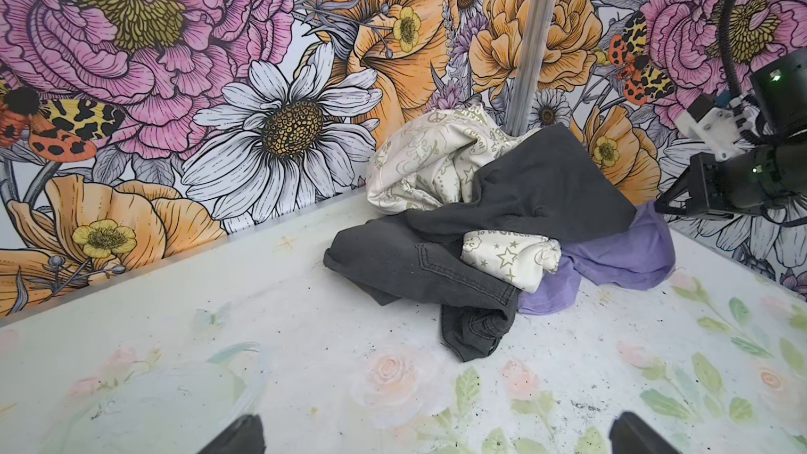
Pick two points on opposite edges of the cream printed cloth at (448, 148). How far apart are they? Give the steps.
Actual size ≈ 21.4 cm
Edge pixels: (388, 213), (483, 111)
Size in pixels = sqrt((483 - 388)^2 + (213 - 111)^2) = 139 px
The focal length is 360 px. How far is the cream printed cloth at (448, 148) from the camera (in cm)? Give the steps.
Depth = focal length * actual size / size in pixels = 360 * 21.4 / 139 = 55.4 cm
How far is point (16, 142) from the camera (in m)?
0.392
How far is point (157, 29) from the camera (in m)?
0.421
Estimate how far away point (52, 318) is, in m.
0.438
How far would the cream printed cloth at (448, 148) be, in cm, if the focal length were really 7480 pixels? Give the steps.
Depth = focal length * actual size / size in pixels = 7480 * 21.4 / 139 = 1151.6 cm
